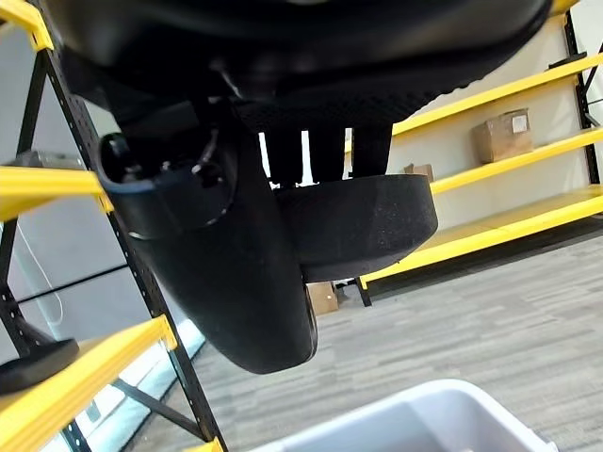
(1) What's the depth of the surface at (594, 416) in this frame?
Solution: It's about 0.686 m away.
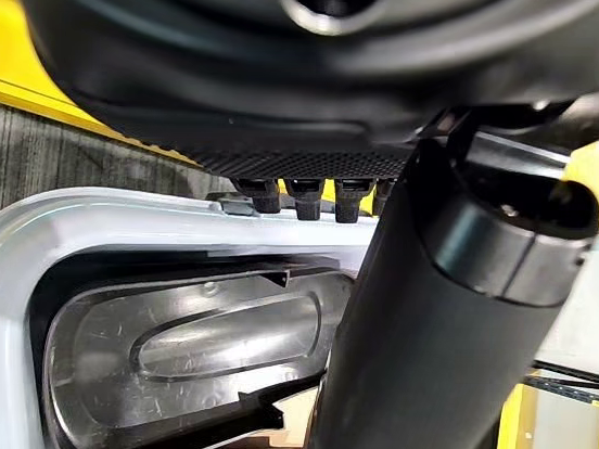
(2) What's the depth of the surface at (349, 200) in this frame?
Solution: It's about 0.141 m away.
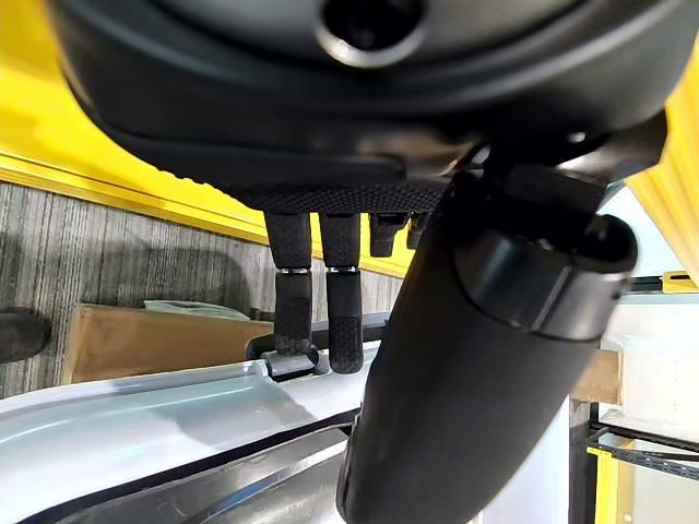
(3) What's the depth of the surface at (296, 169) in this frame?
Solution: It's about 0.066 m away.
